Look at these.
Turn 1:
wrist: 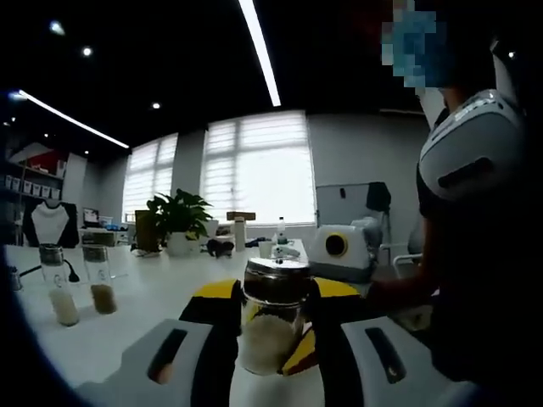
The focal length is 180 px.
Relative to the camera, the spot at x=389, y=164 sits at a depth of 2.1 m.
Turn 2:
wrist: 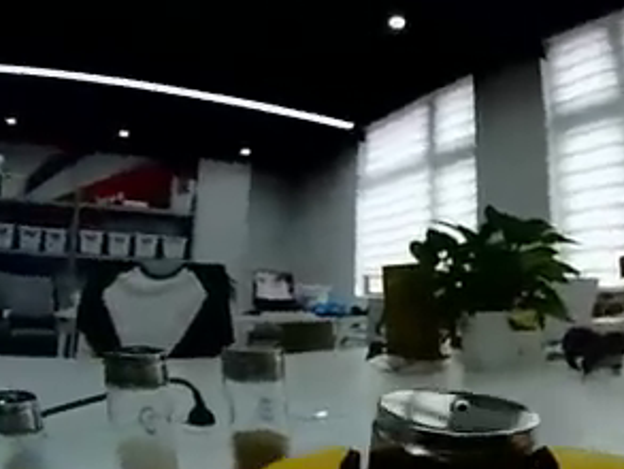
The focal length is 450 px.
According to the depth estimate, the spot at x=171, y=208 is 5.1 m from the camera.
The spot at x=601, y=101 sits 2.2 m from the camera.
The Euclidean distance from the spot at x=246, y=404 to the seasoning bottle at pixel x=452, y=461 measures 0.3 m.
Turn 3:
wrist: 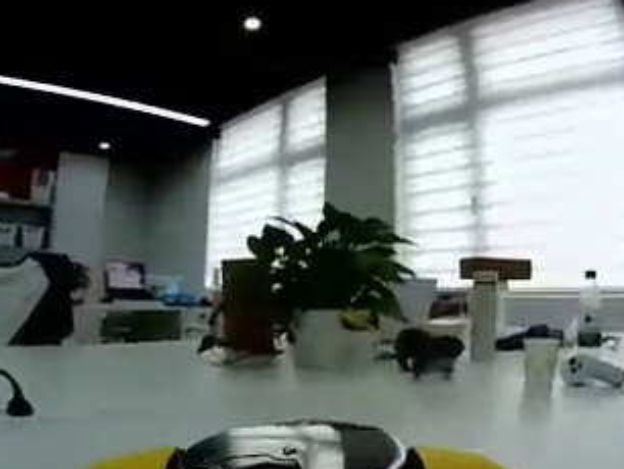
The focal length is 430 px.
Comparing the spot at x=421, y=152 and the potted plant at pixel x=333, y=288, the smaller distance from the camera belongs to the potted plant at pixel x=333, y=288.
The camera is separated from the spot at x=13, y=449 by 0.3 m.
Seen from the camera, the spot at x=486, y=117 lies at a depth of 2.4 m.
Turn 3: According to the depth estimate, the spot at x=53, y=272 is 1.0 m from the camera.
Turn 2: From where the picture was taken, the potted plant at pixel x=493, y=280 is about 0.9 m away.
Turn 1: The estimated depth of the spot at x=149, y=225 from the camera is 0.8 m.
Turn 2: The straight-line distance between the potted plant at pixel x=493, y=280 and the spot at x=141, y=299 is 0.9 m.
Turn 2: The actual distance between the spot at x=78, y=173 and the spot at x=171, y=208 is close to 1.3 m.
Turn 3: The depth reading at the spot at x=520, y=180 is 2.2 m.
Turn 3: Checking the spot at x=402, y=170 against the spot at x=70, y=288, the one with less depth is the spot at x=70, y=288.
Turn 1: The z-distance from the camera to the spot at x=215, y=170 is 2.7 m.
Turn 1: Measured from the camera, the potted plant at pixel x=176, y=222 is 0.8 m away.
